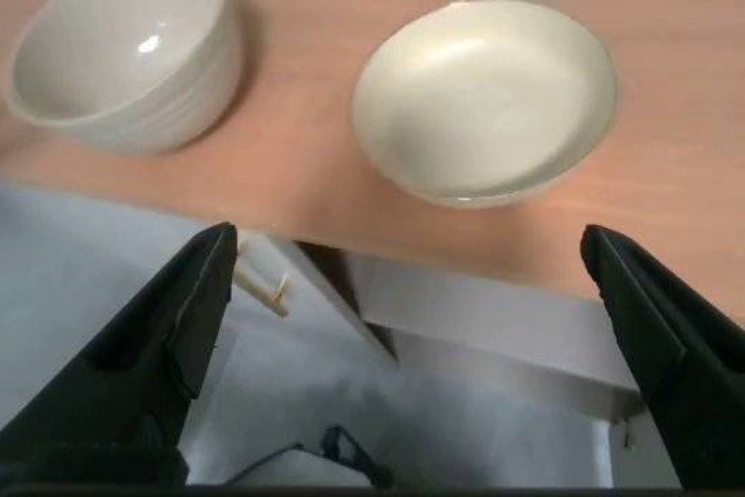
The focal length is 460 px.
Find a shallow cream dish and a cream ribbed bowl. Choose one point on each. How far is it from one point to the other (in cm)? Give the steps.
Shallow cream dish: pixel (484, 98), depth ≈ 30.3 cm
Cream ribbed bowl: pixel (126, 68), depth ≈ 33.6 cm
Offset in the image plane ≈ 26.3 cm
Depth offset = 33.6 − 30.3 = 3.3 cm
Total distance = √(offset in the image plane² + depth offset²) = √(26.3² + 3.3²) = 26.5 cm
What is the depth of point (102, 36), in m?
0.327
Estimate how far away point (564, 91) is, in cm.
28.3
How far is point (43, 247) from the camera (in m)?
0.609
